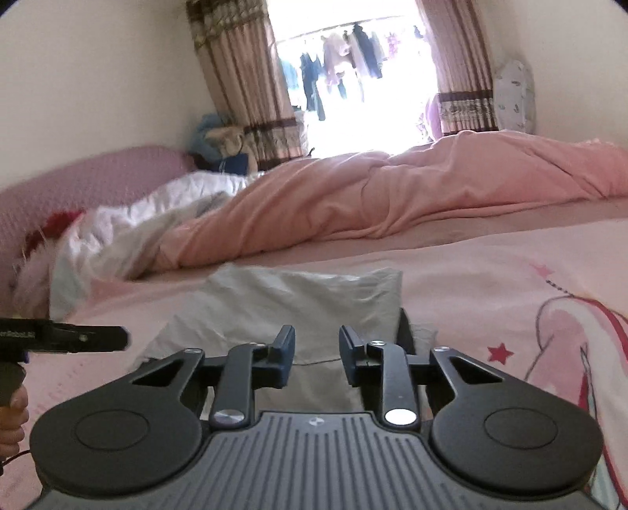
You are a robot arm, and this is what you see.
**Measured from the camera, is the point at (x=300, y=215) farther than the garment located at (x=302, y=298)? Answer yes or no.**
yes

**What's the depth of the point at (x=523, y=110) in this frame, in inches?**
59.4 inches, roughly.

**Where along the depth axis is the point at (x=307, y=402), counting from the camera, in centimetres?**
It's roughly 19.7 centimetres from the lens.

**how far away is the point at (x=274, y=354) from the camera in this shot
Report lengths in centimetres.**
I'd estimate 9.7 centimetres.

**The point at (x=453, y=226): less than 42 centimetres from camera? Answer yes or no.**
no

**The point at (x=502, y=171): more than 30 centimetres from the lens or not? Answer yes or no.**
yes

